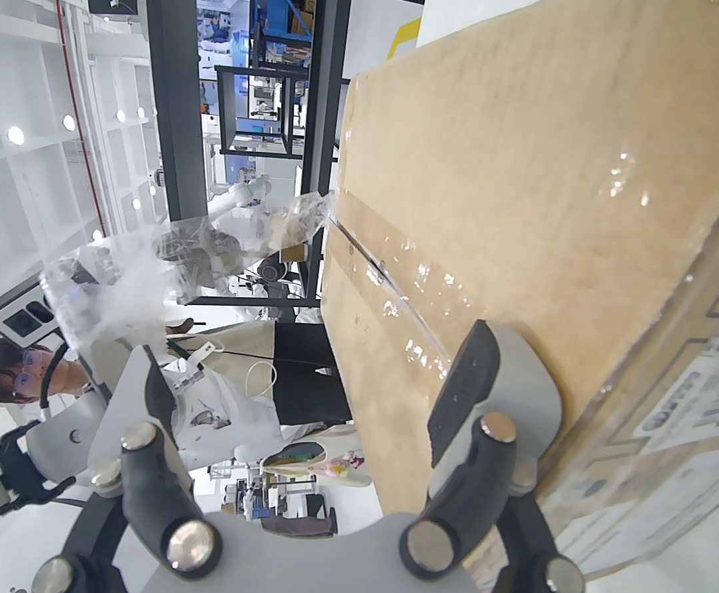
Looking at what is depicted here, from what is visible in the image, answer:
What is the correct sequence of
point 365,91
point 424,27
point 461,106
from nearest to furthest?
1. point 461,106
2. point 365,91
3. point 424,27

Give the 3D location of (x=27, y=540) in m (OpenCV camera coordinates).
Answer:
(-0.381, 0.283, 0.297)

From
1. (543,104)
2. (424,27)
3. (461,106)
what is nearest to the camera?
(543,104)

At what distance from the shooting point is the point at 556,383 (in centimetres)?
8.8

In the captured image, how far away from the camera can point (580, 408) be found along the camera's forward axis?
0.266 feet

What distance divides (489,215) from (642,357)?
63mm

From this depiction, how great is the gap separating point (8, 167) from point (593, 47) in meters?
4.84

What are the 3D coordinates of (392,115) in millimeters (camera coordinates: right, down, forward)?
(20, -107, 194)

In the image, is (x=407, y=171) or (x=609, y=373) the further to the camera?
(x=407, y=171)

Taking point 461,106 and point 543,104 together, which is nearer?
point 543,104

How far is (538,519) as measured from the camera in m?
0.07

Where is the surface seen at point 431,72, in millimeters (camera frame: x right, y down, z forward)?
(34, -106, 155)

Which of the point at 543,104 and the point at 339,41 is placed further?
the point at 339,41

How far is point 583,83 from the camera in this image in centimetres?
8.5

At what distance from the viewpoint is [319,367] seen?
3.077 ft

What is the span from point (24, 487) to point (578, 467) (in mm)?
270

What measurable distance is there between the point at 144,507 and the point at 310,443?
1.29 m

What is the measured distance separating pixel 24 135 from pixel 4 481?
4.98 meters

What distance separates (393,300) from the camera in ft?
0.60

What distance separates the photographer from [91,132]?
3921 millimetres

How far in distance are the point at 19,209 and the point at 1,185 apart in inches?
12.14

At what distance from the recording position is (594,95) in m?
0.08

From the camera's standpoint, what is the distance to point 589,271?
8.1 cm
